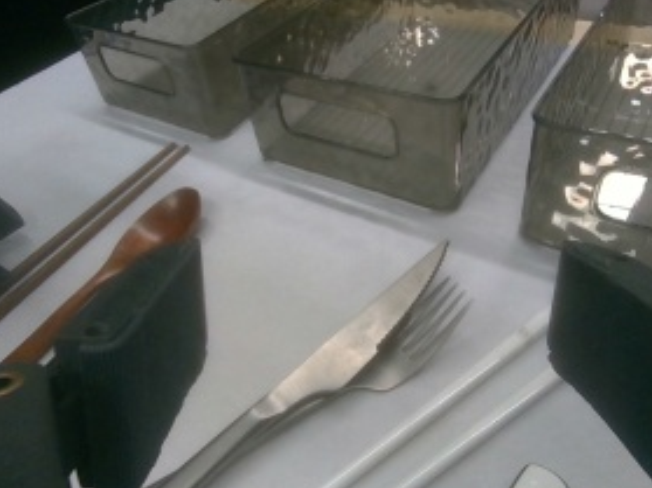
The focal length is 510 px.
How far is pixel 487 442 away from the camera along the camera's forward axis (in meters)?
0.207

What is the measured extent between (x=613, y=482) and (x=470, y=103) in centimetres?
17.8

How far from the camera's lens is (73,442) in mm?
65

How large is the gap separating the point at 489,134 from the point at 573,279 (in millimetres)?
233

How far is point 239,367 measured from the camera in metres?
0.248

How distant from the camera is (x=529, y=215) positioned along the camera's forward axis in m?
0.264

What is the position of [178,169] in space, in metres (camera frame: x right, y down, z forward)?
(-0.108, -0.055, 0.373)

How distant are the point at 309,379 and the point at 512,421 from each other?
3.42 inches

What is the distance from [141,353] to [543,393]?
0.195 meters

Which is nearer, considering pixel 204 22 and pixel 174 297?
pixel 174 297

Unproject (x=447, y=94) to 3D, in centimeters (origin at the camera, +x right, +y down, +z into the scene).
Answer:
(9.5, -11.7, 39.3)

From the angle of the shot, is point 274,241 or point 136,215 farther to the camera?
point 136,215

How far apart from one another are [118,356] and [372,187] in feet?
0.872

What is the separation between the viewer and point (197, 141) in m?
0.396

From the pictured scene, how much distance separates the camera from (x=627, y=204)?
0.280 metres

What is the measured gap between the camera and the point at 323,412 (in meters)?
0.226

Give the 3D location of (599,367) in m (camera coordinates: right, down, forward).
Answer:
(0.046, 0.021, 0.084)

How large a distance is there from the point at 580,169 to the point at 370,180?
0.125 meters

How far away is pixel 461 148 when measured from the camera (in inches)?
10.51

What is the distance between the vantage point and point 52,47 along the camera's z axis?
0.679 m

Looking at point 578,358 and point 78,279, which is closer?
point 578,358

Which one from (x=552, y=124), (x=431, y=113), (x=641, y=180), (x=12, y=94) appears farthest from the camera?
(x=12, y=94)

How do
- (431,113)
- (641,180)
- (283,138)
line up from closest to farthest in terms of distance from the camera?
1. (431,113)
2. (641,180)
3. (283,138)
